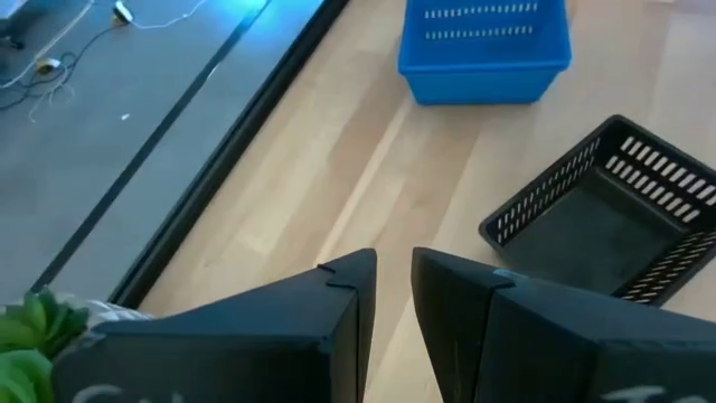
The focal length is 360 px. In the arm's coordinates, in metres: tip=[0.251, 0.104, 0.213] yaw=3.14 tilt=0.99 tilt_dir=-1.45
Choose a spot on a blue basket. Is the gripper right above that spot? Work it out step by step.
Blue basket: pixel (486, 52)
Where the gripper would land: (423, 385)
Error right in the image ≈ 0.110 m
Error up in the image ≈ 0.348 m
Image right, in the arm's axes = (cos(yaw), sin(yaw)) = (cos(3.14), sin(3.14)) = (-1.000, 0.002)
Image up, in the arm's axes = (-sin(yaw), cos(yaw)) = (-0.002, -1.000)
Move = error right × image right + error up × image up = 0.110 × (-1.000, 0.002) + 0.348 × (-0.002, -1.000) = (-0.111, -0.348) m
Target = tip + move = (0.251, 0.104) + (-0.111, -0.348) = (0.140, -0.244) m
Distance to move = √((-0.111)² + (-0.348)²) = 0.365 m
Lined up (within 0.02 m)? 0.365 ≥ 0.02, so no
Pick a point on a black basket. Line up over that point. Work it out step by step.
Black basket: pixel (605, 228)
Where the gripper would land: (423, 385)
Error right in the image ≈ 0.163 m
Error up in the image ≈ 0.111 m
Image right, in the arm's axes = (cos(yaw), sin(yaw)) = (cos(3.14), sin(3.14)) = (-1.000, 0.002)
Image up, in the arm's axes = (-sin(yaw), cos(yaw)) = (-0.002, -1.000)
Move = error right × image right + error up × image up = 0.163 × (-1.000, 0.002) + 0.111 × (-0.002, -1.000) = (-0.163, -0.111) m
Target = tip + move = (0.251, 0.104) + (-0.163, -0.111) = (0.088, -0.007) m
Distance to move = √((-0.163)² + (-0.111)²) = 0.197 m
Lined up before the move (within 0.02 m)? 0.197 ≥ 0.02, so no
